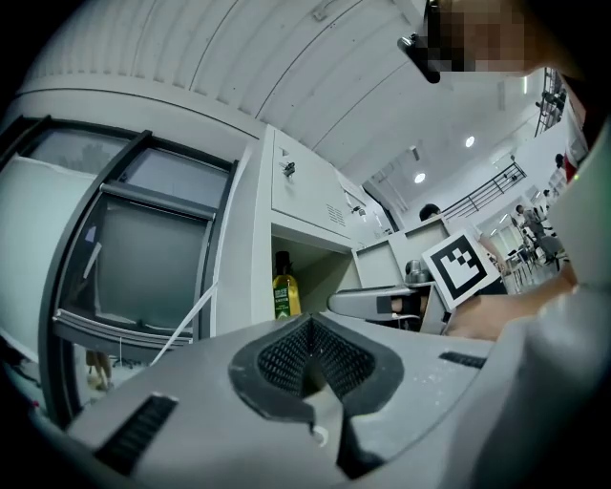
<question>Does this frame include the bottle? Return a boolean.</question>
<answer>True</answer>
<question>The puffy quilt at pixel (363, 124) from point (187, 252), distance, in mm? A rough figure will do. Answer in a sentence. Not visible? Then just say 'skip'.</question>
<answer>skip</answer>
<question>Is point (301, 283) nearer the camera than point (368, 184) is? Return a boolean.</question>
<answer>True</answer>
